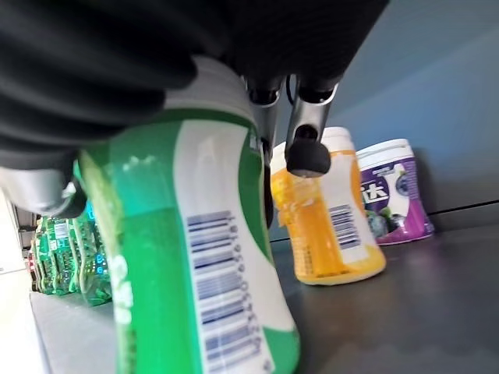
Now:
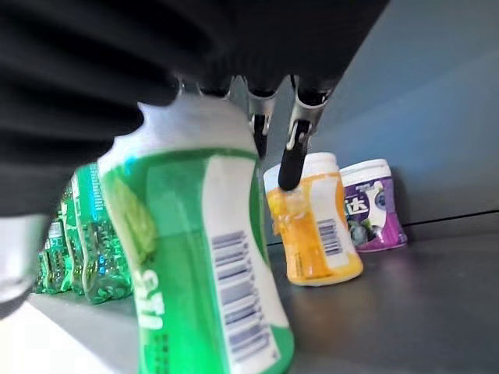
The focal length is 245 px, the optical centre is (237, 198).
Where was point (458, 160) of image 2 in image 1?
[490, 136]
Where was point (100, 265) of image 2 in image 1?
[97, 265]
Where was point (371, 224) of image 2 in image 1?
[392, 213]
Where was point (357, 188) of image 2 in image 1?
[374, 173]
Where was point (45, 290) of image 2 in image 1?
[55, 291]
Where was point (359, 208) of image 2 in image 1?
[377, 195]
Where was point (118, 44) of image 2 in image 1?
on the gripper
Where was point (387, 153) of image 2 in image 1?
[408, 133]
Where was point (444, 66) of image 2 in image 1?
[469, 32]
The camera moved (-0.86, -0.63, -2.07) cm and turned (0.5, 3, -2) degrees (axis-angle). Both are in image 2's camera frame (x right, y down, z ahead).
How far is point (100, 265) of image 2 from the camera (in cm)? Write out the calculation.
In image 1: (97, 265)
Lens distortion: small
Corrected for the turn = (97, 265) rotated by (-0.5, -3, 2) degrees = (77, 264)
Disparity in x = 77 - 100 = -23 px
Pixels from centre = 77 - 237 = -160 px
Depth = (focal length · move right - pixels from centre · move ahead) / disparity = (245 · (-0.86) - (-160) · (-2.07)) / (-23) = (-210.7 - 331.2) / (-23) = -541.9 / (-23) = 23.6 cm
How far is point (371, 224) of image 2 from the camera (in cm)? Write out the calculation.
In image 1: (392, 213)
Lens distortion: small
Corrected for the turn = (392, 213) rotated by (-0.5, -3, 2) degrees = (374, 220)
Disparity in y = 220 - 224 = -4 px, too small to triangulate
Estimated depth ≈ 25.3 cm
